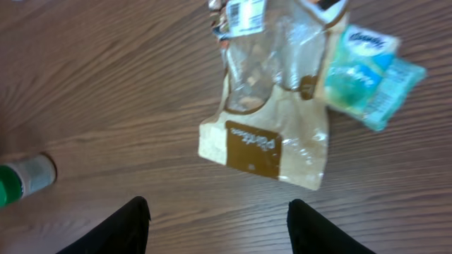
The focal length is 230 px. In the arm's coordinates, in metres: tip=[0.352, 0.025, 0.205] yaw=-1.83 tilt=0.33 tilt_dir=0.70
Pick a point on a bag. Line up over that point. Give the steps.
Bag: pixel (272, 127)
Where the gripper would land: (265, 124)
Error right in the picture: about 0.008 m
Error up in the picture: about -0.002 m
Picture right, in the arm's axes = (cos(yaw), sin(yaw)) = (cos(-1.83), sin(-1.83)) = (-0.256, -0.967)
Picture up, in the arm's axes = (-sin(yaw), cos(yaw)) = (0.967, -0.256)
Move = error right * picture right + error up * picture up = 0.008 * (-0.256, -0.967) + (-0.002) * (0.967, -0.256) = (-0.004, -0.007) m
Goal = tip + move = (0.352, 0.025) + (-0.004, -0.007) = (0.348, 0.018) m
Distance to move = sqrt((-0.004)^2 + (-0.007)^2) = 0.008 m
Lined up before the move (within 0.02 m)? 0.008 < 0.02, so yes
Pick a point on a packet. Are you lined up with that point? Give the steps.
Packet: pixel (371, 74)
Where the gripper would land: (265, 124)
Error right in the picture: about 0.093 m
Error up in the picture: about 0.052 m
Picture right, in the arm's axes = (cos(yaw), sin(yaw)) = (cos(-1.83), sin(-1.83)) = (-0.256, -0.967)
Picture up, in the arm's axes = (-sin(yaw), cos(yaw)) = (0.967, -0.256)
Move = error right * picture right + error up * picture up = 0.093 * (-0.256, -0.967) + 0.052 * (0.967, -0.256) = (0.026, -0.103) m
Goal = tip + move = (0.352, 0.025) + (0.026, -0.103) = (0.378, -0.078) m
Distance to move = sqrt(0.026^2 + (-0.103)^2) = 0.106 m
Lined up (within 0.02 m)? 0.106 >= 0.02, so no
